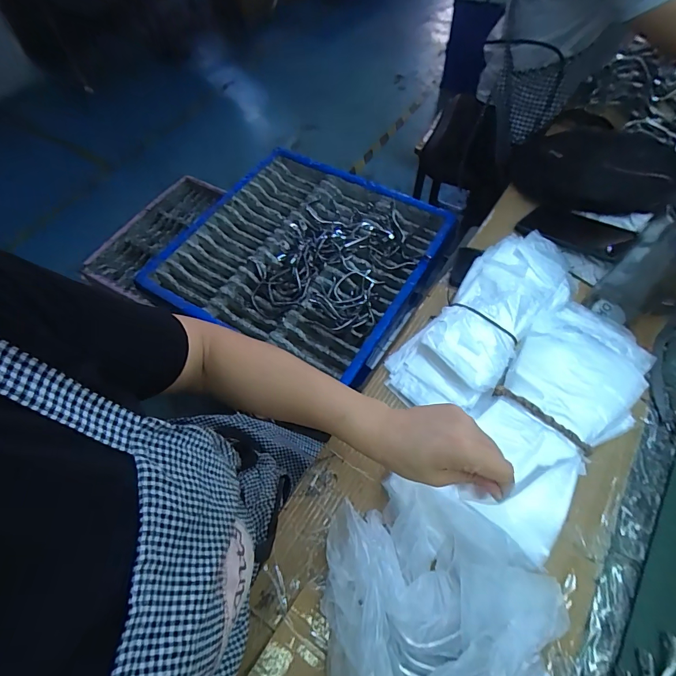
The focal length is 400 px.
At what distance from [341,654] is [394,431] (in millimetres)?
222

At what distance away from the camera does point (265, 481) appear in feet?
1.610

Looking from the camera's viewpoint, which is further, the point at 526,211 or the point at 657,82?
the point at 657,82

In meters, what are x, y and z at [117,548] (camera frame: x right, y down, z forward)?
(-0.122, 0.117, 0.220)

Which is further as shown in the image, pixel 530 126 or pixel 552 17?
pixel 530 126

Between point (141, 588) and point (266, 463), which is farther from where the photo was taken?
point (266, 463)

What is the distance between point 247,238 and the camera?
1.015 metres

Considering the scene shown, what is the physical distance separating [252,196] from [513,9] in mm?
692

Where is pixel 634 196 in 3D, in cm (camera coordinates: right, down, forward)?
(46.0, -22.0, 61.4)

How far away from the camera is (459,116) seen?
1.109 metres

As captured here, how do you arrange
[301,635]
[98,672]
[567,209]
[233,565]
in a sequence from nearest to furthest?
[98,672]
[233,565]
[301,635]
[567,209]

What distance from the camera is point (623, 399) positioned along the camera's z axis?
1.508ft

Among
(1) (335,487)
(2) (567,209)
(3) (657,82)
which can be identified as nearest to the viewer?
(1) (335,487)

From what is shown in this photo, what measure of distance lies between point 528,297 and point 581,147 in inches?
12.23

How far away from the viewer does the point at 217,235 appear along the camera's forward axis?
100.5cm

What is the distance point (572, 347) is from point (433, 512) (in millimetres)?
265

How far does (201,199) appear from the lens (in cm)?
161.6

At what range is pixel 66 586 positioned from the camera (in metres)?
0.197

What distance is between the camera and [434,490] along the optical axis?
43.1 centimetres

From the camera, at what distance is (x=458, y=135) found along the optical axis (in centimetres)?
104.6

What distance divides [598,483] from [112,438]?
50.2cm

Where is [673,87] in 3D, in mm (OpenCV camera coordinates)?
(662, -494, 779)

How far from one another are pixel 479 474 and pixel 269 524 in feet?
0.808
